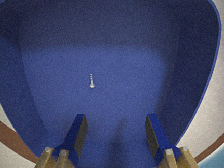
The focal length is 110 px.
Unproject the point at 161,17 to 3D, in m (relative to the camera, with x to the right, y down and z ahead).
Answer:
(0.068, -0.092, 0.129)

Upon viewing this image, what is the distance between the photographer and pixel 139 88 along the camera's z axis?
0.596 feet

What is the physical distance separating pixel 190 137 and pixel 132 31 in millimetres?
331

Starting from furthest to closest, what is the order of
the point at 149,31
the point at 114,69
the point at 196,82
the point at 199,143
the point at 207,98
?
the point at 199,143 > the point at 207,98 > the point at 114,69 > the point at 149,31 > the point at 196,82

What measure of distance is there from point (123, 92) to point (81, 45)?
0.098 meters

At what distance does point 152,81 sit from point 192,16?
115mm

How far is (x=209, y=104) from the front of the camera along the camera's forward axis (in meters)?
0.202

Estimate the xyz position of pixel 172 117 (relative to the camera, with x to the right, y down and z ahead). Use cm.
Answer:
(9.6, 5.5, 16.1)

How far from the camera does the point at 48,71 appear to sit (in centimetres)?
17.1

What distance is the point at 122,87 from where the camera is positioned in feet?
0.595

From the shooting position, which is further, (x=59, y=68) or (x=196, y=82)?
(x=59, y=68)

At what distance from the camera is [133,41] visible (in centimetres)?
14.8

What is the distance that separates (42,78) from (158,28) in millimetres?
204

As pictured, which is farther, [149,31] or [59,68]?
[59,68]

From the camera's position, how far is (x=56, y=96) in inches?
7.62

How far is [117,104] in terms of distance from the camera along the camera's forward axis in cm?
19.7

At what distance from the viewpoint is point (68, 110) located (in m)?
0.207
